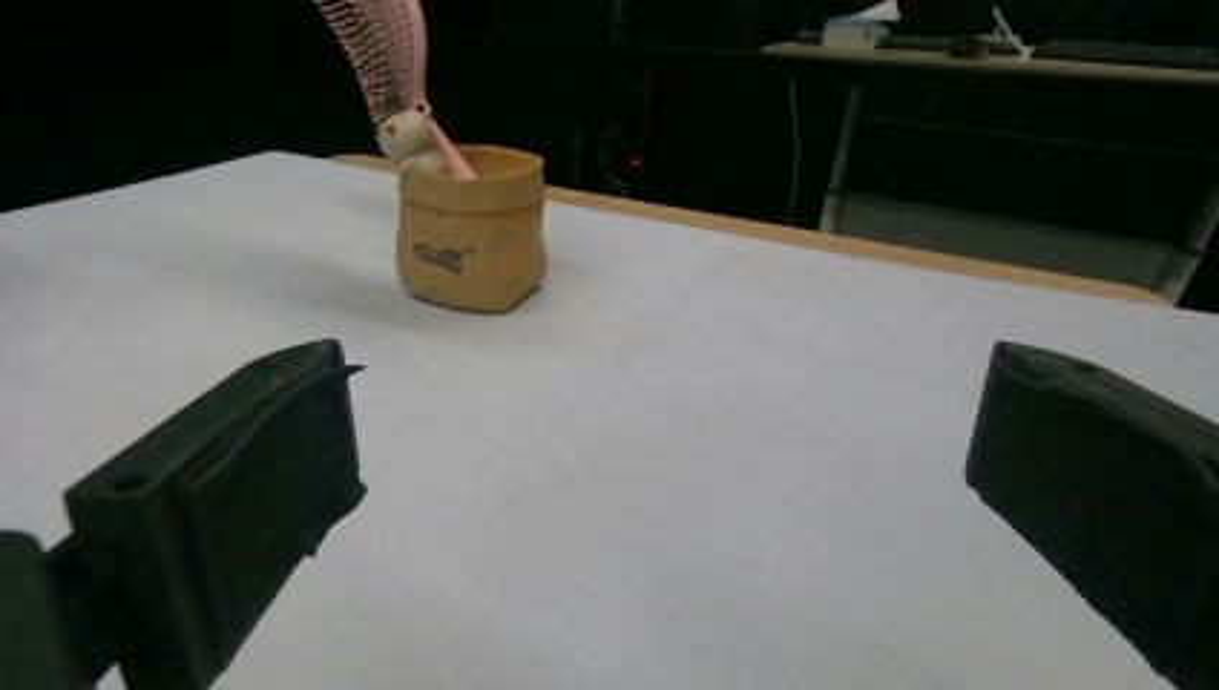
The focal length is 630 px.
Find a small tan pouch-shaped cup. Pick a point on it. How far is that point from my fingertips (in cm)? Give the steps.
Where the fingertips would meet: at (657, 393), depth ≈ 11.2 cm
Small tan pouch-shaped cup: at (472, 248), depth ≈ 32.4 cm
Forward = object depth - fingertip depth = 32.4 - 11.2 = 21.2 cm
Right of the fingertips ≈ -7.8 cm
Down from the fingertips ≈ -5.9 cm
Straight-line distance = sqrt(forward^2 + right^2 + down^2) = sqrt(21.2^2 + (-7.8)^2 + (-5.9)^2) = 23.3 cm
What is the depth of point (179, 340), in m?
0.312
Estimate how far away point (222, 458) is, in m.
0.062
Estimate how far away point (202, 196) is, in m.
0.518
